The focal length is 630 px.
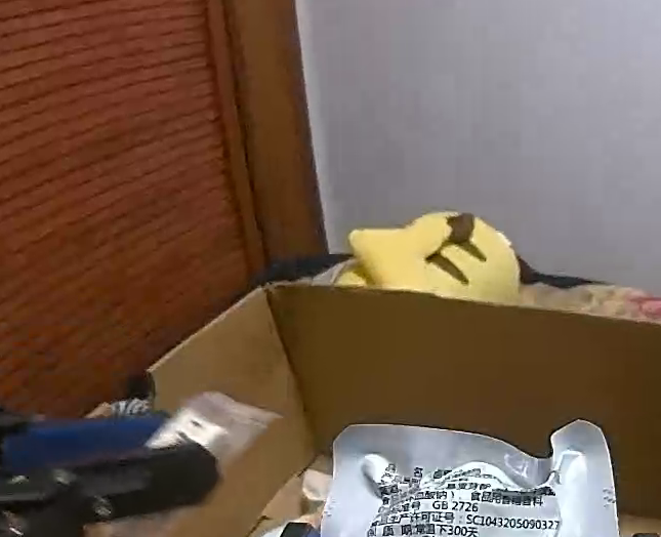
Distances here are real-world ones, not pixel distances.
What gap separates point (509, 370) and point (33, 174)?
30.78 inches

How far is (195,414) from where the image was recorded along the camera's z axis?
19.9 cm

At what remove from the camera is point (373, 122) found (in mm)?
2183

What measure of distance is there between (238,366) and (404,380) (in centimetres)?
9.8

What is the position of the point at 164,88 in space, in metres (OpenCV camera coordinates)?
(-0.297, -0.316, 1.049)

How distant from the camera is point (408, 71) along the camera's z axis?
2.036m

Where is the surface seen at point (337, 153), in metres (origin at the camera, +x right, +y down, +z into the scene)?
(0.017, -0.425, 2.313)

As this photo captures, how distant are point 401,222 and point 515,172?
19.01 inches

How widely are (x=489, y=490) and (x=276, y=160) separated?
2061 mm

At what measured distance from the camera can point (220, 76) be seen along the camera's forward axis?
1145mm

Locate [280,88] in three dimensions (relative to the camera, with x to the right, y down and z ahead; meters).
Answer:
(-0.188, -0.614, 2.102)

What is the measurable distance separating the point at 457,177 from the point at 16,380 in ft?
5.223

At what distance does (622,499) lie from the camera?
12.09 inches

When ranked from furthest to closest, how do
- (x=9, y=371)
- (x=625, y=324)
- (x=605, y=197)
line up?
(x=605, y=197)
(x=9, y=371)
(x=625, y=324)

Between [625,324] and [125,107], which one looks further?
[125,107]

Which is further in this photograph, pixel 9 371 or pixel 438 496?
pixel 9 371

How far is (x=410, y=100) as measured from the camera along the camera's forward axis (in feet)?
6.806

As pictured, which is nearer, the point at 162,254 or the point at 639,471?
the point at 639,471

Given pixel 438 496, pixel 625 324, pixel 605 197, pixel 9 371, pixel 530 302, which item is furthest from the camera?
pixel 605 197

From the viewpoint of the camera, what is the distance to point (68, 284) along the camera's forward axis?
920 millimetres

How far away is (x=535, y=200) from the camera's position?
6.423ft

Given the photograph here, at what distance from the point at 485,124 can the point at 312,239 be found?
0.756m

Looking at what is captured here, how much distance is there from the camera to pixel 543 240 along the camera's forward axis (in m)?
1.993
